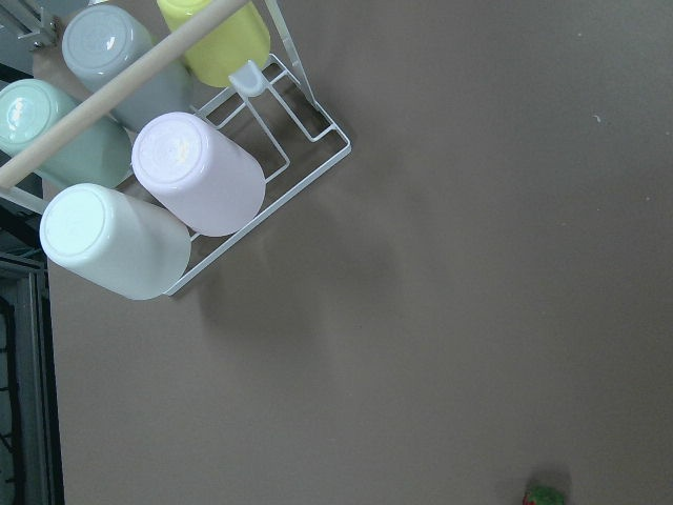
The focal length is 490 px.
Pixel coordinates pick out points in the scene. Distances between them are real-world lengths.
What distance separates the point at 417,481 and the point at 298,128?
0.336 m

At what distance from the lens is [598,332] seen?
40.6 cm

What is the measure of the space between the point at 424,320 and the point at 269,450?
0.175 m

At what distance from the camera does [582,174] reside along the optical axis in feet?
1.424

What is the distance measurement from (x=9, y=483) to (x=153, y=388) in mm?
1026

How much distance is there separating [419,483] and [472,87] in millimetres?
357

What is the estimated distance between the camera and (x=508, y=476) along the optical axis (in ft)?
1.290

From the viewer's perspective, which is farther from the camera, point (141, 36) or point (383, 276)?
point (383, 276)

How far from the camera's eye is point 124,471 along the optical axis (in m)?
0.436

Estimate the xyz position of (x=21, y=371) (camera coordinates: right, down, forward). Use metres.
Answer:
(-0.795, 0.294, 1.228)

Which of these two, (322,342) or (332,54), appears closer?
(322,342)

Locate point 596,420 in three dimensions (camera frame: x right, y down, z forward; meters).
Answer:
(0.209, 0.133, 0.393)

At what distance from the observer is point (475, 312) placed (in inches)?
16.64

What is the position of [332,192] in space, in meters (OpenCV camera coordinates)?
(-0.004, -0.060, 0.463)

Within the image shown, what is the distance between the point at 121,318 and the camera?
464 millimetres

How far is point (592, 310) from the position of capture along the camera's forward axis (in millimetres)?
410

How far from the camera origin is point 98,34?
0.337m

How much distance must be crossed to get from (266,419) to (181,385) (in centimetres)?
8.5

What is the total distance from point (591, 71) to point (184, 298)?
0.434 meters

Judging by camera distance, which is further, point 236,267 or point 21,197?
point 236,267

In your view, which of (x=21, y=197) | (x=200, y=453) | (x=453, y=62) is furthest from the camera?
(x=453, y=62)

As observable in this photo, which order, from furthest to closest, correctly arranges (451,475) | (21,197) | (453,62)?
(453,62), (451,475), (21,197)

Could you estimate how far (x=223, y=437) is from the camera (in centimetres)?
43.1
